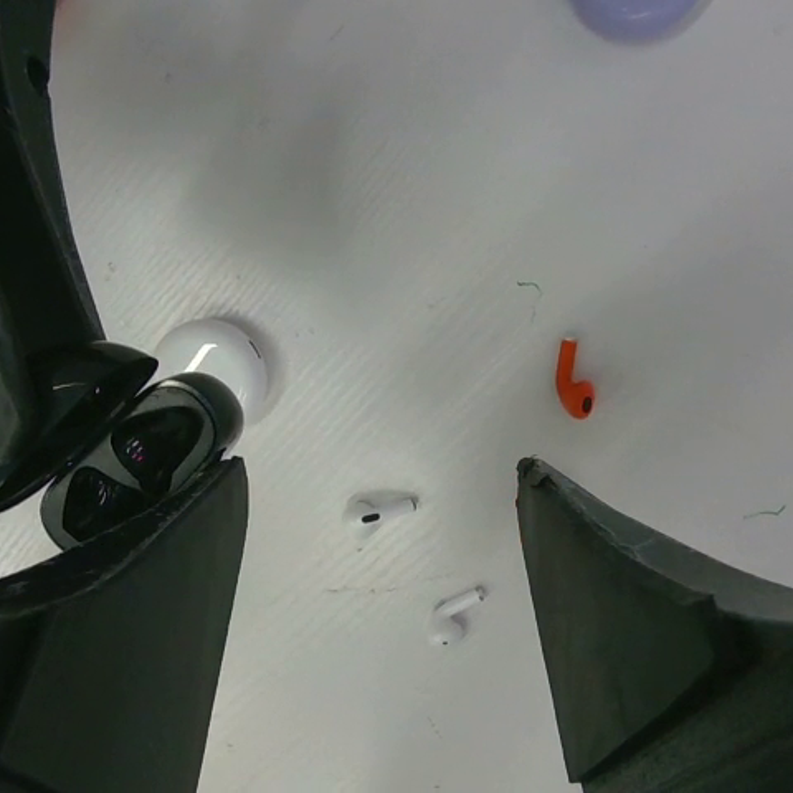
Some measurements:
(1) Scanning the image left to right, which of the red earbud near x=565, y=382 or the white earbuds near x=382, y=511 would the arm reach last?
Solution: the red earbud
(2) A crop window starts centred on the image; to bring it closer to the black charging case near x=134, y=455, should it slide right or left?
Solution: left
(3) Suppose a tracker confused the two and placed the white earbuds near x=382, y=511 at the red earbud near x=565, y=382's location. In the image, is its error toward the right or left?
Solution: right
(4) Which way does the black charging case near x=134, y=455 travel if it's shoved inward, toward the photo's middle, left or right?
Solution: right
